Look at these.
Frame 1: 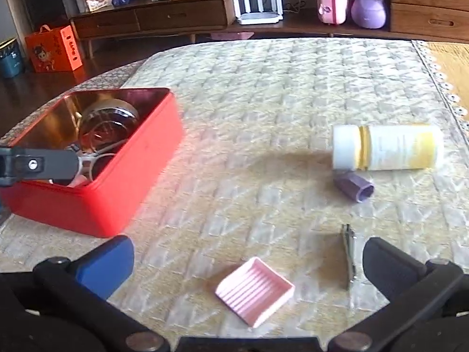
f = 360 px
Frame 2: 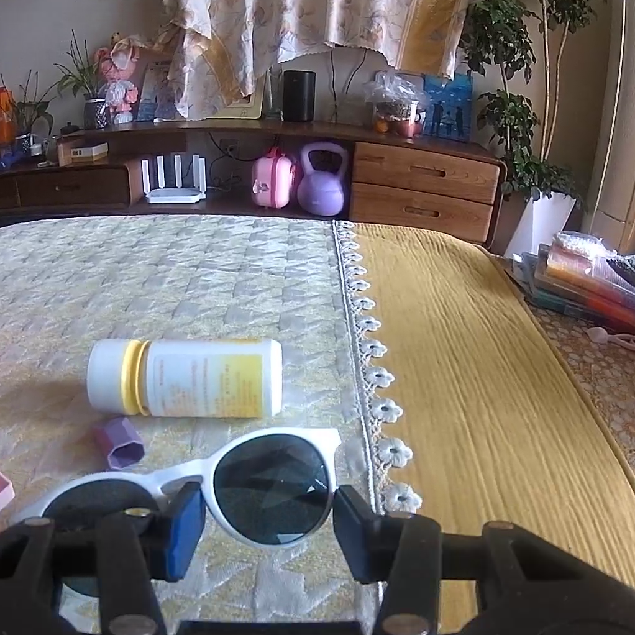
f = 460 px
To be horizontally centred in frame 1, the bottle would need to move left.
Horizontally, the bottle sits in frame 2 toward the left.
